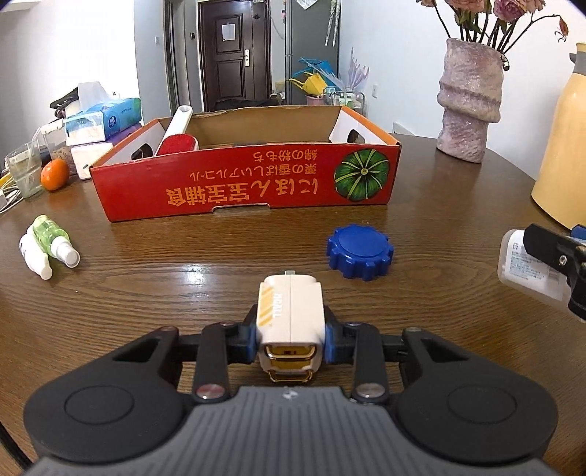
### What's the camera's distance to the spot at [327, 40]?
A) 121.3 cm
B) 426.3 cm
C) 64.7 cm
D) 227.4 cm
D)

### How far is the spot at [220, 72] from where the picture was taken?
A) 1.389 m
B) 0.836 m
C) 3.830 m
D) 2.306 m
C)

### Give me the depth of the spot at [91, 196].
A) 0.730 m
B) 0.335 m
B)

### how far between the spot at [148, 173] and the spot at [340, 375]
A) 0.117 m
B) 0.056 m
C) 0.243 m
C)

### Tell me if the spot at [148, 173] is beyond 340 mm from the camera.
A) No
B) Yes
A)

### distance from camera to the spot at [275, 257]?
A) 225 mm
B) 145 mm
A)

